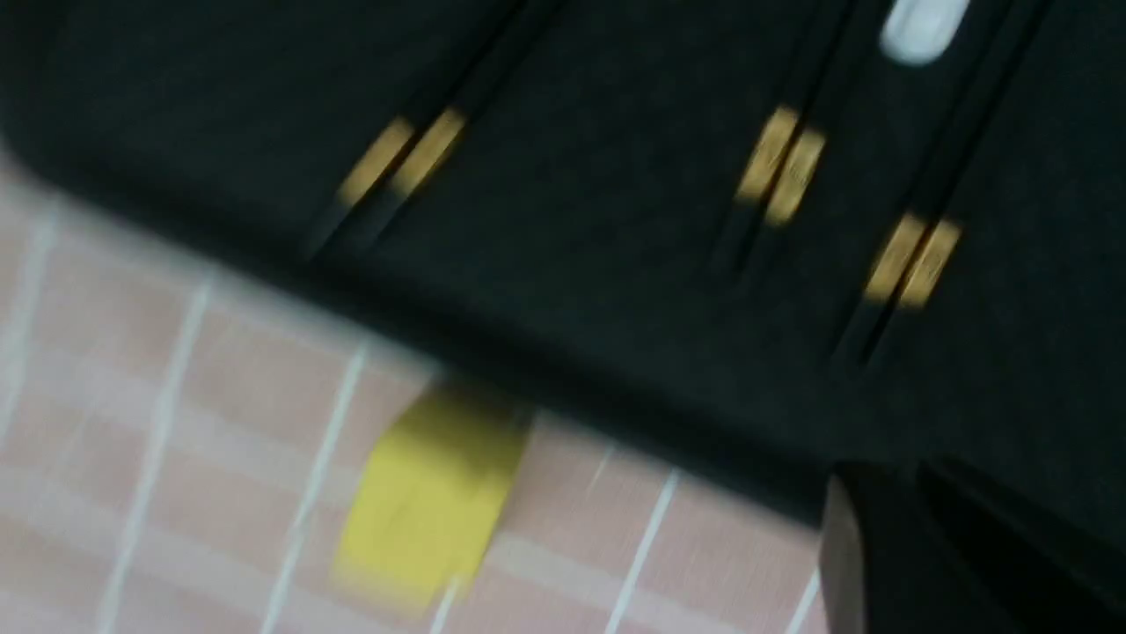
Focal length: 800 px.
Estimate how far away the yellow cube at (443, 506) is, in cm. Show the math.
Actual size ≈ 3.6 cm
Edges: (361, 475), (495, 527)
Size in pixels = √((495 - 361)² + (527 - 475)²) = 144 px
Distance from the camera = focal length × actual size / size in pixels = 800 × 3.6 / 144 = 20.0 cm
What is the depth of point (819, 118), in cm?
20.3
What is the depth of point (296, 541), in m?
0.235
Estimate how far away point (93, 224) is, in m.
0.223
